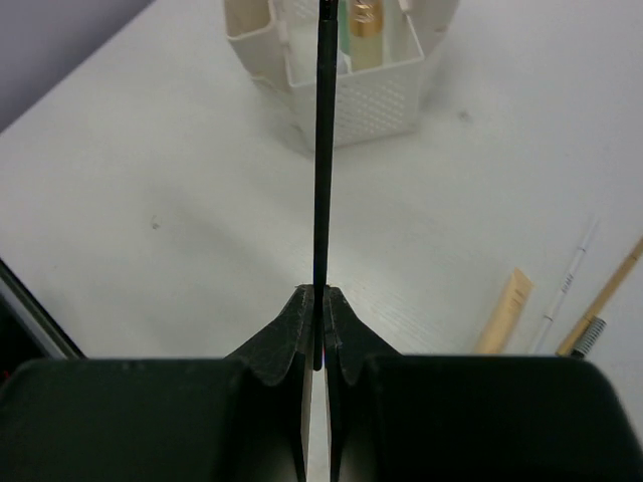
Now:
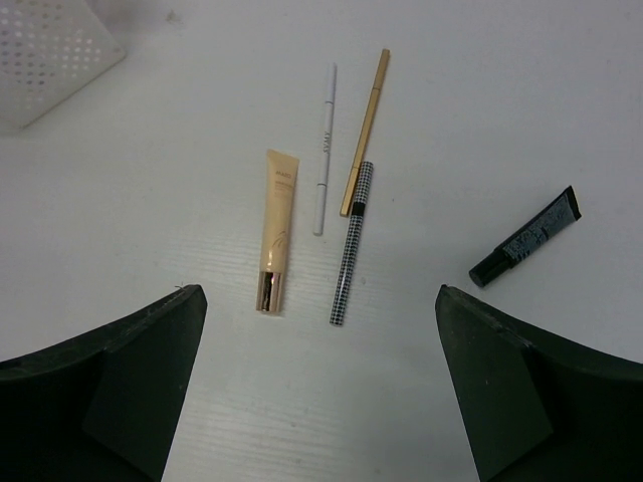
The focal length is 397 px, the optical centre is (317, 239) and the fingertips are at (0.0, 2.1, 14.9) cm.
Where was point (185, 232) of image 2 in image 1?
[409, 298]
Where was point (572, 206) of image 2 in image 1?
out of view
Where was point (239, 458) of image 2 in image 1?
out of view
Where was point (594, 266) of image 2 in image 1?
out of view
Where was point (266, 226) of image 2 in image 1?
[488, 332]
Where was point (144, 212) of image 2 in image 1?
[380, 263]
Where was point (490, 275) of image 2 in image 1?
out of view
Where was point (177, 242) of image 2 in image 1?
[399, 302]
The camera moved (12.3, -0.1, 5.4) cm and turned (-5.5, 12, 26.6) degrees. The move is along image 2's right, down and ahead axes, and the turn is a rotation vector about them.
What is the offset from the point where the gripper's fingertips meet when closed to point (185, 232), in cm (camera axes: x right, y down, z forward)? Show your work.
Same point in image 1: (409, 298)
Lens distortion: small
Corrected for the turn = (409, 298) rotated by (5.5, -12, -26.6) degrees = (334, 232)
Disparity in x = 334 - 185 = 149 px
Pixels from centre = 334 - 317 = 17 px
Depth = (focal length · move right - pixels from centre · move ahead) / disparity = (397 · 12.3 - 17 · 5.4) / 149 = (4883.1 - 91.8) / 149 = 4791.3 / 149 = 32.2 cm
Right of the camera = (x - centre x) · depth / focal length = (185 - 317) · 32.2 / 397 = -10.7 cm
Down from the camera = (y - centre y) · depth / focal length = (232 - 239) · 32.2 / 397 = -0.6 cm
From the fingertips = (right, down, depth) - fingertips = (-10.7, -0.6, 32.2) - (0.0, 2.1, 14.9) = (-10.7, -2.7, 17.3) cm
Would closing now pinch that exact spot? no
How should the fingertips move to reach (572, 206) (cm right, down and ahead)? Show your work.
Same point in image 1: out of view, so can't triangulate
Estimated depth ≈ 28.4 cm
Right of the camera ≈ 18.4 cm
Down from the camera ≈ -2.4 cm
From the fingertips = (right, down, depth) - fingertips = (18.4, -2.4, 28.4) - (0.0, 2.1, 14.9) = (18.4, -4.5, 13.5) cm
Would closing now pinch that exact spot? no
